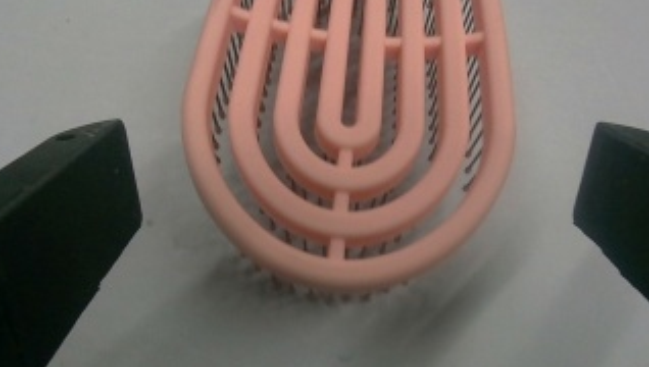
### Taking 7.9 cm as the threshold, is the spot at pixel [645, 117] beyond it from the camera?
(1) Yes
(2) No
1

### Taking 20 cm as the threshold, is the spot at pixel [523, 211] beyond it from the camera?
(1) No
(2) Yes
1

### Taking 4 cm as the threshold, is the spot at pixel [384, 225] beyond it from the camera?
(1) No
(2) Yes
2

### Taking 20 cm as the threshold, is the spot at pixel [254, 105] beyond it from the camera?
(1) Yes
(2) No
2

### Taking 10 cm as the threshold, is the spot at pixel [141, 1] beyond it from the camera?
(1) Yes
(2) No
1

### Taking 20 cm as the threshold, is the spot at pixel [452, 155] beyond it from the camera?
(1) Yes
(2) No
2

